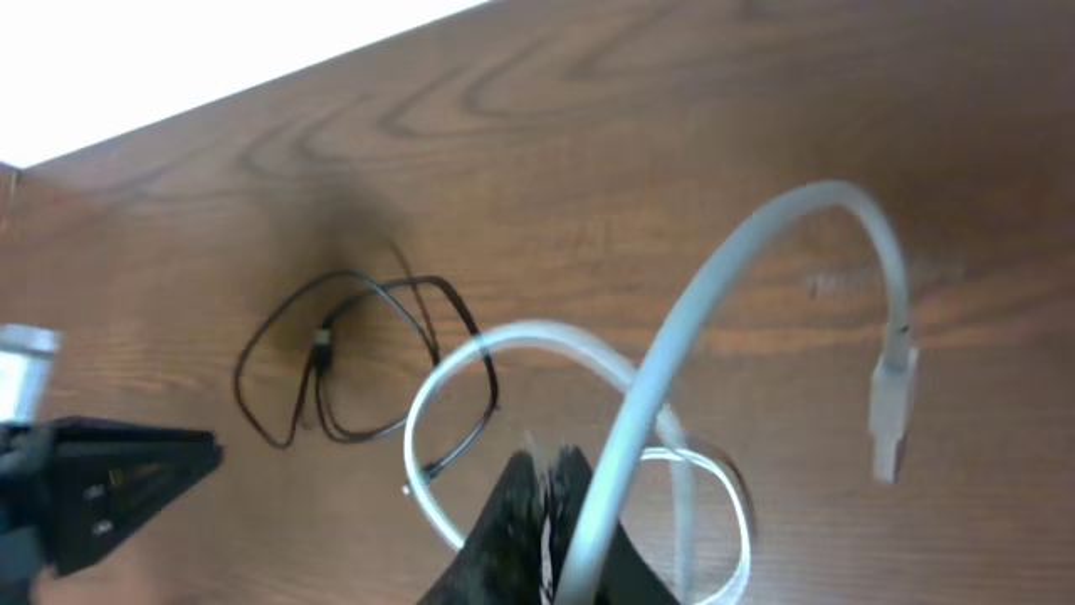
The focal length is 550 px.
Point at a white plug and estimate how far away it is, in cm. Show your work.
Pixel: (894, 378)
Edges: (882, 481), (894, 369)
Apparent size = √((894 - 882)² + (481 - 369)²) = 113 px
Actual size ≈ 6.4 cm
Depth = focal length · actual size / apparent size = 550 · 6.4 / 113 = 31.2 cm
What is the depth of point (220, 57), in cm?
58.8
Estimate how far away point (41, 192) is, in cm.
77.9
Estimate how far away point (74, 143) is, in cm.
76.3
